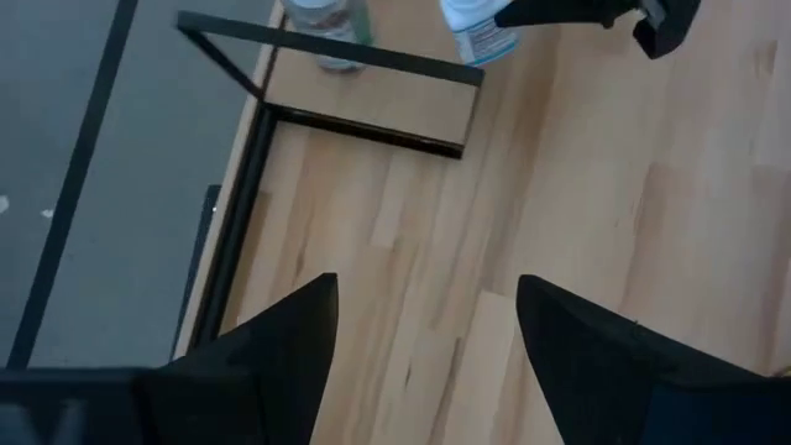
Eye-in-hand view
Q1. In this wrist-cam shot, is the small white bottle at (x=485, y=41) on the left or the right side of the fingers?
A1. right

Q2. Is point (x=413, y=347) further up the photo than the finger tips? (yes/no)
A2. no

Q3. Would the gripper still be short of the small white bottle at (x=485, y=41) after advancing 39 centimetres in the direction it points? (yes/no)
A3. no

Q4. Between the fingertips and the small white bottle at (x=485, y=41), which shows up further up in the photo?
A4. the small white bottle at (x=485, y=41)

